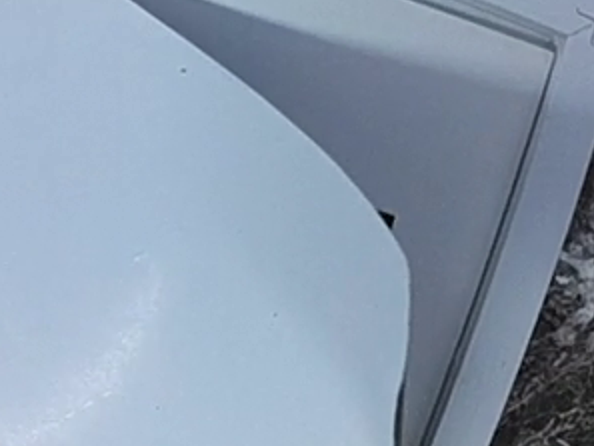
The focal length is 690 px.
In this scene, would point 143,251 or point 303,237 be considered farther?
point 143,251

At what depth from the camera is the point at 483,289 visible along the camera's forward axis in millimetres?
162

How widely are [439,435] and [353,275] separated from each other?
0.060 meters

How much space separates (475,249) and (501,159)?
23 millimetres

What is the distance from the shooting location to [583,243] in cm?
17.2

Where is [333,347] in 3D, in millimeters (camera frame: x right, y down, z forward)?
(7, 25, 135)

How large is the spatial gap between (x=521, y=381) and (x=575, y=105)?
76 millimetres

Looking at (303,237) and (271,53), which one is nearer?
(303,237)

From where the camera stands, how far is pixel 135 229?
0.158m

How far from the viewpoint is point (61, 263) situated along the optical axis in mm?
158

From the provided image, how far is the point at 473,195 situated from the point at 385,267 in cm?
4.9

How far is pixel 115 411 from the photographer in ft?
0.540

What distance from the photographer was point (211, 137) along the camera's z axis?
0.152m

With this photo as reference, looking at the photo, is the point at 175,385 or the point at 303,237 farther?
the point at 175,385

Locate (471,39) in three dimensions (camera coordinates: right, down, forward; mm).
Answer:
(41, -44, 155)

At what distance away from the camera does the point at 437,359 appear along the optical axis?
167 millimetres

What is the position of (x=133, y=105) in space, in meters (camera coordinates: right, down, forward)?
(-0.038, -0.027, 0.155)

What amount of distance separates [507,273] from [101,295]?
0.097 meters

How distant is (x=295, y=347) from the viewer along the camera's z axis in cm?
14.2

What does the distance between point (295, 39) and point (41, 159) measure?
0.220 ft

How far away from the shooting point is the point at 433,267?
166 mm
